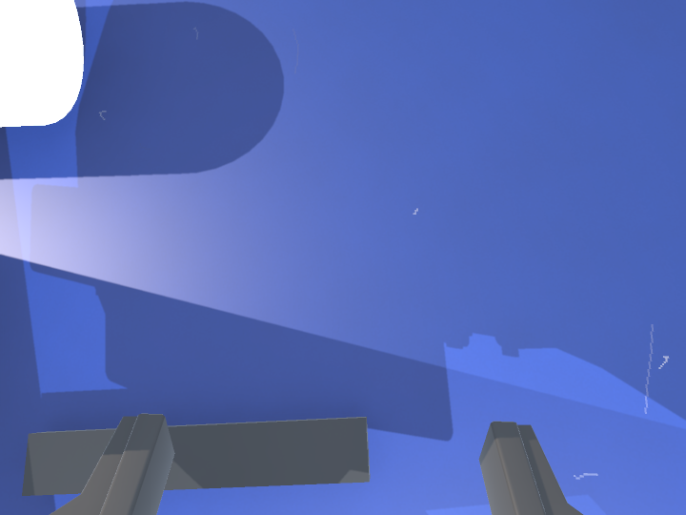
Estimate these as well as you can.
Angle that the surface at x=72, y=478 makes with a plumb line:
90 degrees
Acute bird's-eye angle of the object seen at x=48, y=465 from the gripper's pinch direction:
4 degrees
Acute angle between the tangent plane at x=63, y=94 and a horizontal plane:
90 degrees
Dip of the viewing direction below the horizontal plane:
74 degrees
